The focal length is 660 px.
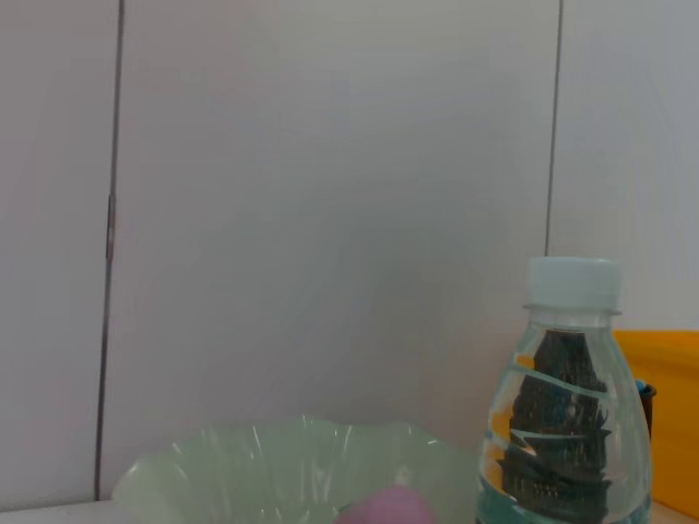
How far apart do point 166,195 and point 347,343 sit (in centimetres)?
18.8

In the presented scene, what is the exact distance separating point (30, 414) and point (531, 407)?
358 millimetres

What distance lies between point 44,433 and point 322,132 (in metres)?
0.30

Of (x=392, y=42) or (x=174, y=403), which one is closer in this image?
(x=174, y=403)

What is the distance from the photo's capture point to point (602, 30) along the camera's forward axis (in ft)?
2.21

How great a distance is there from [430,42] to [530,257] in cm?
22.0

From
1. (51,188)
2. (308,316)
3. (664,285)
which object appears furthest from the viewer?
(664,285)

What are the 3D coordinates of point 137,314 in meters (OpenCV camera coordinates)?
(-0.147, 0.036, 0.477)

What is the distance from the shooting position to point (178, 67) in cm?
48.3

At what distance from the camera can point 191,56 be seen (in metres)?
0.49

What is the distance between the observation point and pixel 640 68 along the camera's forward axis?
2.307 ft

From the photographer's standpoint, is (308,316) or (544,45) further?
(544,45)

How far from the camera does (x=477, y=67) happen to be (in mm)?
602

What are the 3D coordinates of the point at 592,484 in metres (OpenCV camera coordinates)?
(0.082, 0.072, 0.219)

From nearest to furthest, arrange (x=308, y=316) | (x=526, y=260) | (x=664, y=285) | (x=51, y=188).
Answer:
(x=51, y=188) → (x=308, y=316) → (x=526, y=260) → (x=664, y=285)

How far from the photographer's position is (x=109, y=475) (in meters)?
0.48

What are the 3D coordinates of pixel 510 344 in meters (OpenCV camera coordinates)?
(0.159, 0.075, 0.631)

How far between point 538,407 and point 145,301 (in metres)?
0.33

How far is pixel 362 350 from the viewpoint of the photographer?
55.8 centimetres

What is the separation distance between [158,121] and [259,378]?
207 millimetres

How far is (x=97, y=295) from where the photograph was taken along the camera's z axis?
46.7 cm

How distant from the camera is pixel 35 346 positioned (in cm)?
45.1

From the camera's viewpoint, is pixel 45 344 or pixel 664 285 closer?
pixel 45 344
